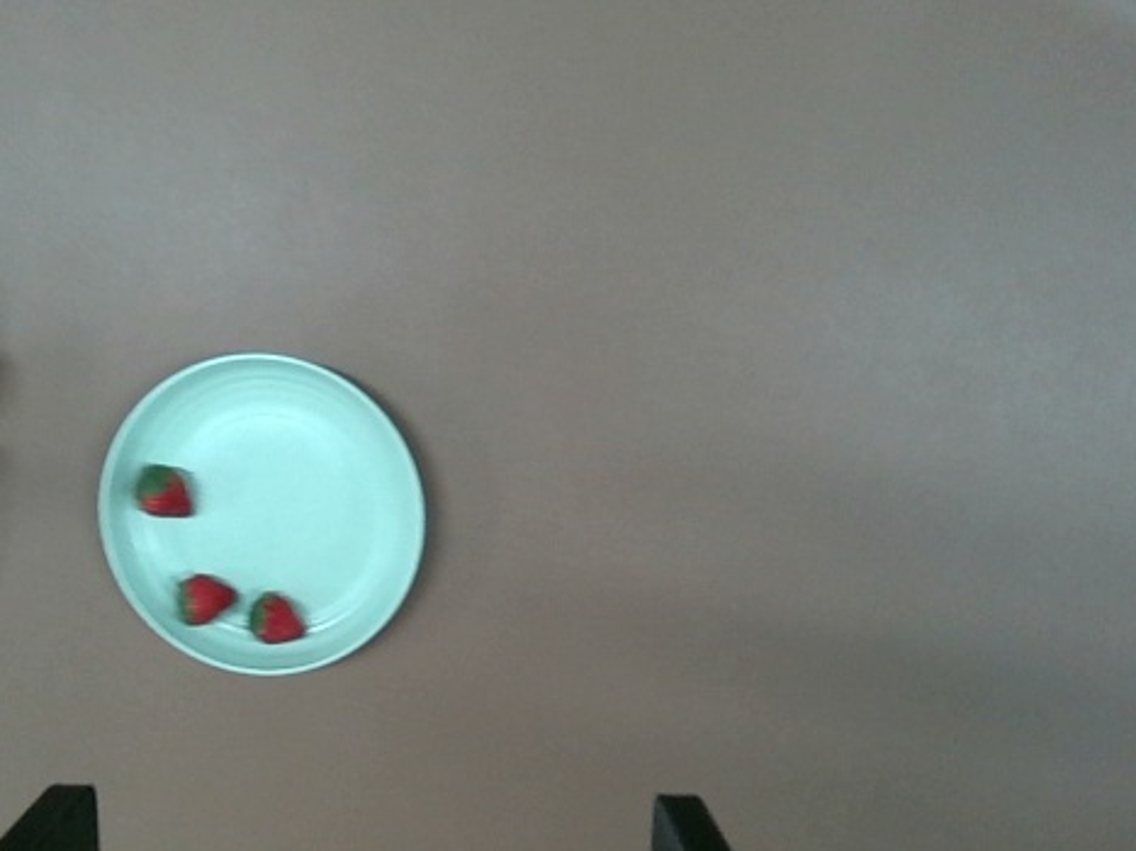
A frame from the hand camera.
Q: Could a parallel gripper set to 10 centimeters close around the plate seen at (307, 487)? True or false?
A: False.
